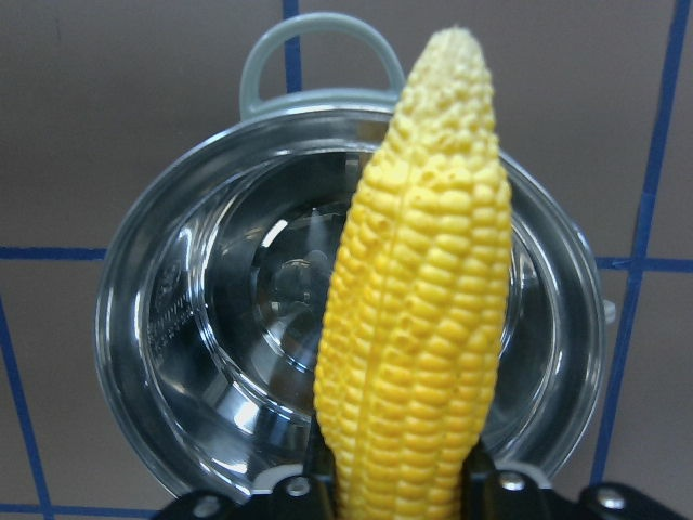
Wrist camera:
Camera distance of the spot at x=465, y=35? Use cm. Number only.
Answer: 11.3
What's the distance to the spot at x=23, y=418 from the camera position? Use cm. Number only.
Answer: 41.9
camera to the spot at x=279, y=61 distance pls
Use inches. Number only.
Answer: 12.7
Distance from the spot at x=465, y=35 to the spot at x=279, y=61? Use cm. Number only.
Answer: 23.6
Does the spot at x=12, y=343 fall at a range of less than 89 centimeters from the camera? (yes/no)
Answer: yes
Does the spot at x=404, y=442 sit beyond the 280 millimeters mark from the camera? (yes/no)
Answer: no
